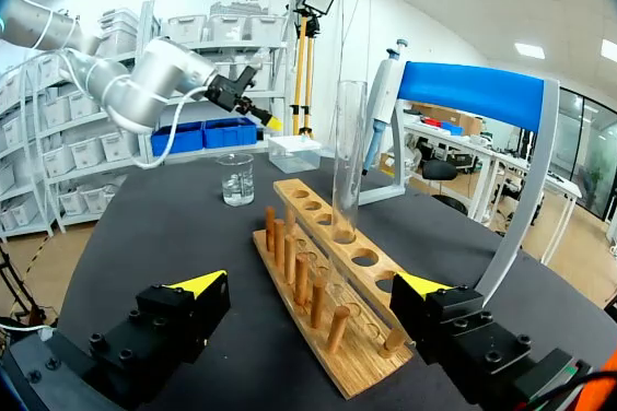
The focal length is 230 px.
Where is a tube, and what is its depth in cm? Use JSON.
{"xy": [352, 91], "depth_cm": 14.0}
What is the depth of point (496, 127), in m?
4.096
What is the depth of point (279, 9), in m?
1.806
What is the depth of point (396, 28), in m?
2.490
